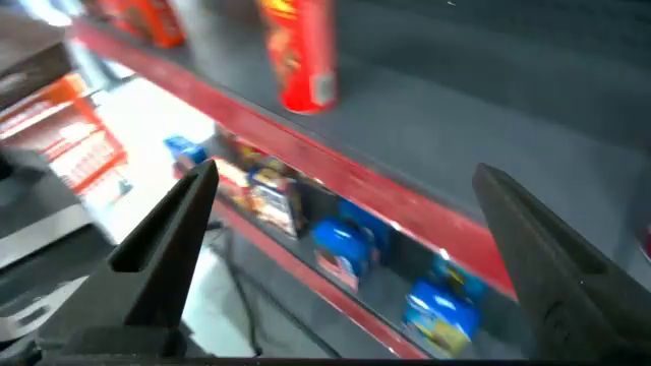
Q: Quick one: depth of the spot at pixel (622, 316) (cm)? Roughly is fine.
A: approx. 7 centimeters
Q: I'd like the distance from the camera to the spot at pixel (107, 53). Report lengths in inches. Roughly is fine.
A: approx. 23 inches
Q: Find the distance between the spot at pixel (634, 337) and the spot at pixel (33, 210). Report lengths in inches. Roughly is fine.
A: approx. 23 inches
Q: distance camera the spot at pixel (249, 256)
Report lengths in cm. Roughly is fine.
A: approx. 121 centimeters
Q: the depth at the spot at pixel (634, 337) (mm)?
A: approx. 63 millimeters
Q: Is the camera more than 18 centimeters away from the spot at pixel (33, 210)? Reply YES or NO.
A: YES
